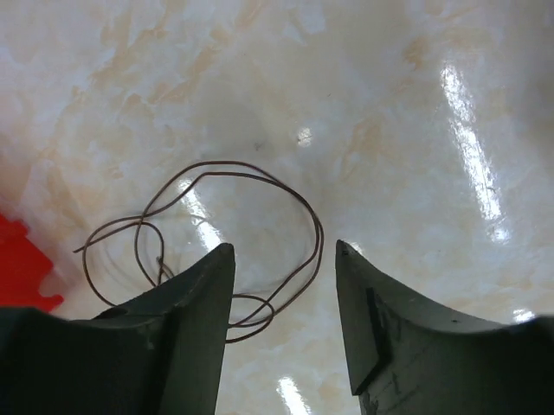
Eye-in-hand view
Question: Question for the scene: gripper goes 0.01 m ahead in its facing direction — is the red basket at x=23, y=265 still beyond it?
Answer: yes

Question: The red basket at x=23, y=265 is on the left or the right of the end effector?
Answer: Left!

